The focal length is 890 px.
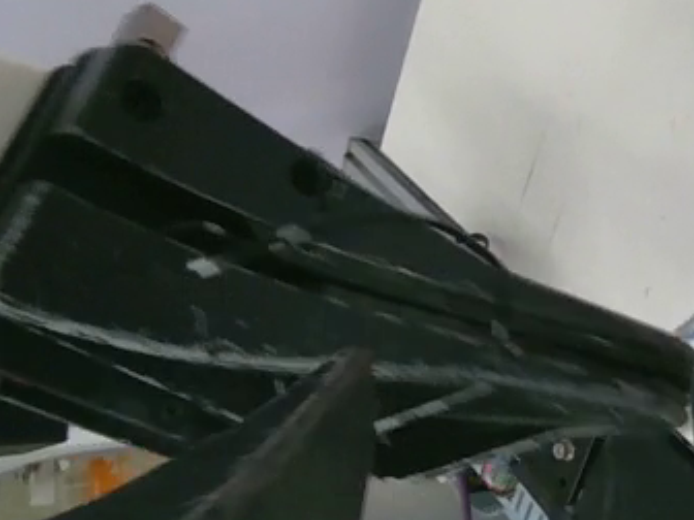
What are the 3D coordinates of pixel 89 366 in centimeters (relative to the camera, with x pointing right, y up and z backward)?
(-4.4, -1.9, -17.1)

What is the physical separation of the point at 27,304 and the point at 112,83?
4.0 cm

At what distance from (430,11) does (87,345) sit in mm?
580

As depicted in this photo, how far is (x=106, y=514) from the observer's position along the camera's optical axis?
87 mm

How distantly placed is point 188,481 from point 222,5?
0.681 m

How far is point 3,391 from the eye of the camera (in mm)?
177

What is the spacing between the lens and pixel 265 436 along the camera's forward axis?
105 mm

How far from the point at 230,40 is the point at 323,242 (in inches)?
24.16

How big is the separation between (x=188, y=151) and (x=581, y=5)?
1.378ft

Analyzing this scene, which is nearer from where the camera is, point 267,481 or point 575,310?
point 267,481

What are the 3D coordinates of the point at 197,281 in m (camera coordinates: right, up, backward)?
(-0.024, -0.004, -0.162)

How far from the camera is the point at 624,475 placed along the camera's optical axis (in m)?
0.470

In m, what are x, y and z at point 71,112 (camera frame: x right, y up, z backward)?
(-0.046, 0.025, -0.167)

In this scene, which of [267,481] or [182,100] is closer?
[267,481]

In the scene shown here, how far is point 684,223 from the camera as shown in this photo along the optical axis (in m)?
0.442

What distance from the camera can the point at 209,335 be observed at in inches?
6.31

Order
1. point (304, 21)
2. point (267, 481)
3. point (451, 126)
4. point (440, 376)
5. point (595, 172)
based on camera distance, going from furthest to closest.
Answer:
point (304, 21) → point (451, 126) → point (595, 172) → point (440, 376) → point (267, 481)

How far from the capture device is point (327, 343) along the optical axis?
0.162m

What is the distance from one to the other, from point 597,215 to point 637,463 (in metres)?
0.144

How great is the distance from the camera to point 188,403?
0.176m

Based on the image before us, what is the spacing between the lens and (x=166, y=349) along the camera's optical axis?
0.523ft

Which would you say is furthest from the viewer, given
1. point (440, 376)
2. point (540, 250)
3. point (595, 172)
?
point (540, 250)
